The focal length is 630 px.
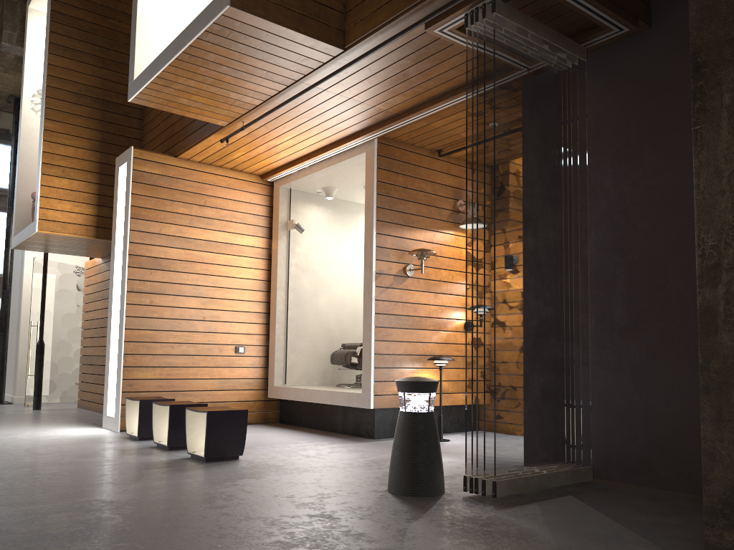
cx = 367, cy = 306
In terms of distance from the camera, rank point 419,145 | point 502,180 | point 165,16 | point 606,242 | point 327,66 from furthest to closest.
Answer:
point 419,145
point 165,16
point 327,66
point 606,242
point 502,180

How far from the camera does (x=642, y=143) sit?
4.29m

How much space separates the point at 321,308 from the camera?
8.13 meters

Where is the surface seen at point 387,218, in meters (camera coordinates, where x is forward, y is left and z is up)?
(6.44, -0.21, 0.89)

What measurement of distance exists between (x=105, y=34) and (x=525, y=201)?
21.4 ft

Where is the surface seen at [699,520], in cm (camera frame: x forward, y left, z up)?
(326, -171, -110)

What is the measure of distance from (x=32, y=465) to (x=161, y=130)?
4.48m

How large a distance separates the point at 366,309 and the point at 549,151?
2712 mm

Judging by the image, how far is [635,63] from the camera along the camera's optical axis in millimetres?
4366

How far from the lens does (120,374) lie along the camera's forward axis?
22.0 ft

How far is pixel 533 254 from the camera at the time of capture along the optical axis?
12.9 ft

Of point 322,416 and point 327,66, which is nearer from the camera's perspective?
point 327,66

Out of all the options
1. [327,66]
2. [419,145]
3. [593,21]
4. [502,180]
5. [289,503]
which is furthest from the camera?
[419,145]

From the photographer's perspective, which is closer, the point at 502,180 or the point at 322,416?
the point at 502,180

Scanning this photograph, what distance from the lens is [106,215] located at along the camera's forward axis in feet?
25.8

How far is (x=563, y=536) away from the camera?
2920 mm

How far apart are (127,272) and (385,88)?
3.44 meters

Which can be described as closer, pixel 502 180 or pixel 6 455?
pixel 502 180

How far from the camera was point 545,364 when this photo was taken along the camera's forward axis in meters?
3.94

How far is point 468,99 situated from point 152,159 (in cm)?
433

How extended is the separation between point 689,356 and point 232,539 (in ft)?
9.63

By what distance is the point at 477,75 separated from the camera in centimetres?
392

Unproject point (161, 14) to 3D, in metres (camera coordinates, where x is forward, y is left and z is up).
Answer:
(5.75, 1.86, 2.65)
